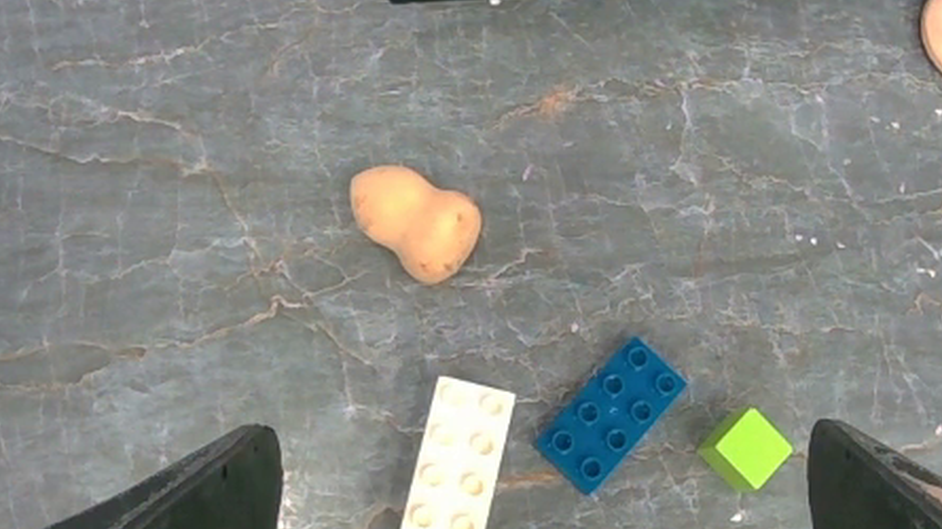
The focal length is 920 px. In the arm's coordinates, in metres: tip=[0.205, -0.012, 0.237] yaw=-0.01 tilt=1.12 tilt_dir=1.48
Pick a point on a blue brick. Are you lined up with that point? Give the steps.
Blue brick: pixel (633, 386)
Spot straight below the gripper: (455, 504)
Error right in the image ≈ 0.075 m
Error up in the image ≈ 0.049 m
Image right, in the arm's axes = (cos(yaw), sin(yaw)) = (cos(-0.01), sin(-0.01)) = (1.000, -0.010)
Image up, in the arm's axes = (-sin(yaw), cos(yaw)) = (0.010, 1.000)
Move = error right × image right + error up × image up = 0.075 × (1.000, -0.010) + 0.049 × (0.010, 1.000) = (0.075, 0.048) m
New position = tip + move = (0.205, -0.012) + (0.075, 0.048) = (0.280, 0.036) m
Length of the move = √(0.075² + 0.048²) = 0.089 m
Lined up (within 0.02 m)? 0.089 ≥ 0.02, so no
